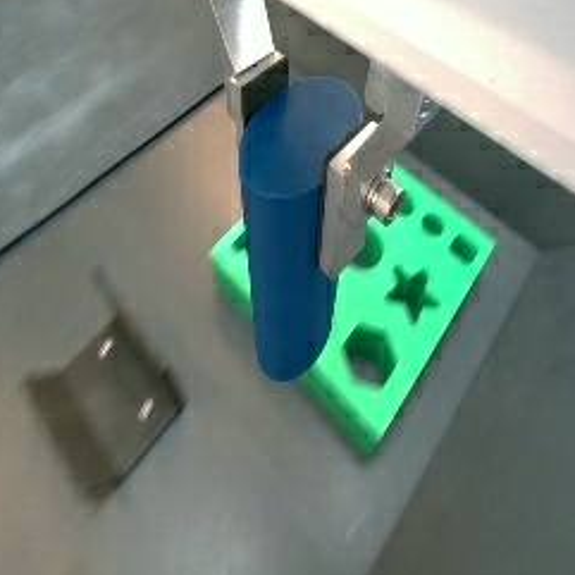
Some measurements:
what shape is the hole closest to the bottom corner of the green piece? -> a hexagon
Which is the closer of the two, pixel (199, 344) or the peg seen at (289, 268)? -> The peg seen at (289, 268).
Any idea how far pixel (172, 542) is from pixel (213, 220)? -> About 29.0 centimeters.
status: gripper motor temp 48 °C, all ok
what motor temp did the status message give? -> the gripper motor temp was given as 48 °c.
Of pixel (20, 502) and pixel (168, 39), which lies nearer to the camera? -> Pixel (20, 502).
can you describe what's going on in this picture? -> a metal gripper is holding a blue cylinder upright above a grey surface. behind it is a green block with differently shaped holes cut into it, and a dark bent metal bracket sits off to the left.
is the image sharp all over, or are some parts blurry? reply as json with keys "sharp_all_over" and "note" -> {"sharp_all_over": false, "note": "the dark metal bracket on the left looks blurry"}
